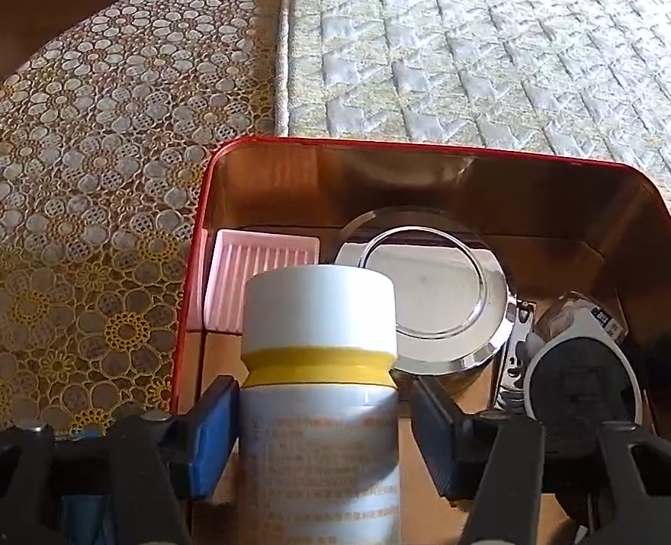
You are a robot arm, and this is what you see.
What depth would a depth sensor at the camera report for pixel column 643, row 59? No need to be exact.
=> 39 centimeters
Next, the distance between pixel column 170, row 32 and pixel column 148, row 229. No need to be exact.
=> 17 centimeters
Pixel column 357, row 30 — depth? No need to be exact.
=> 35 centimeters
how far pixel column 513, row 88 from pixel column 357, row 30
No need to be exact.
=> 11 centimeters
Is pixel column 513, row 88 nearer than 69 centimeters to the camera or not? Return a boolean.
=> true
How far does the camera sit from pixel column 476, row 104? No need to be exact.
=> 32 centimeters
